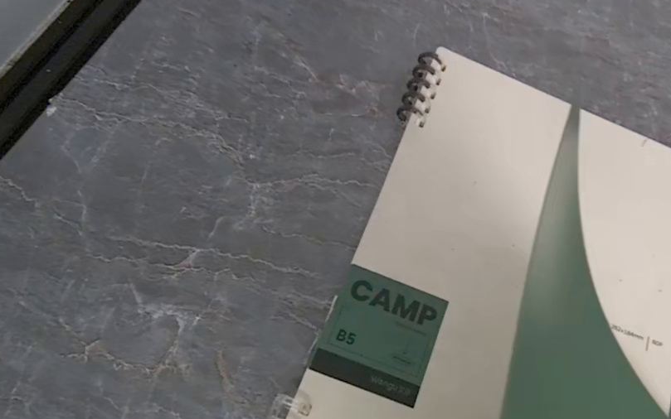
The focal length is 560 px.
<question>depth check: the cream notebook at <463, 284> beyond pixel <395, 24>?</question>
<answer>Nope</answer>
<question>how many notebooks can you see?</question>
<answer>just one</answer>
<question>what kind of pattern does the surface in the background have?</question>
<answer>it's grey and marbled, with thin, pale, crack-like veins running across it.</answer>
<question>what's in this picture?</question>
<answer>a spiral-bound notebook with a cream and green cover lies on a grey stone-look surface, with a dark-edged object in the top left corner.</answer>
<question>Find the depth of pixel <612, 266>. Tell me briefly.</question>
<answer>Roughly 28.9 cm.</answer>
